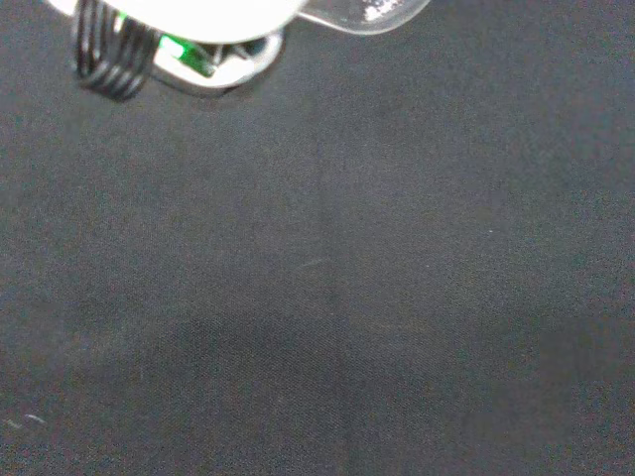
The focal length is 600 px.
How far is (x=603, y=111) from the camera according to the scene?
28.1 cm

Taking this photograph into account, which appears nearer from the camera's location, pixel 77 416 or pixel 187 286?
pixel 77 416

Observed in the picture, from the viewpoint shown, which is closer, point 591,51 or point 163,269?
point 163,269

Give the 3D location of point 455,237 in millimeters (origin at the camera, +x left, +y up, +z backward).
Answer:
(-54, 1, -240)

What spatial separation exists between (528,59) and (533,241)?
0.096 meters

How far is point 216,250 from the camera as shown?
8.74 inches

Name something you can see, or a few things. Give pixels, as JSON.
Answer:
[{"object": "weighing funnel", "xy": [378, 11]}]

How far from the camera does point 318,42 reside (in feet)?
0.893

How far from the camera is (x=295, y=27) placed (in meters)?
0.274

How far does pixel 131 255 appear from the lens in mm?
216

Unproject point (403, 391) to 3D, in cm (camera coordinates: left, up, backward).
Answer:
(-2.9, -5.3, -21.0)

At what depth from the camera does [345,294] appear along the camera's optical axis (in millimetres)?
222

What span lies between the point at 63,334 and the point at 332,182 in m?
0.112

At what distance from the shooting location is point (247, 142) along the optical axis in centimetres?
24.4

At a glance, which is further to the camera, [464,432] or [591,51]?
[591,51]

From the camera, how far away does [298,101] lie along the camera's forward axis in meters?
0.257

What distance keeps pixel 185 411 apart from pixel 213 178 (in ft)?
0.289

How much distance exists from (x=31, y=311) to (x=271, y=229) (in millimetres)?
86
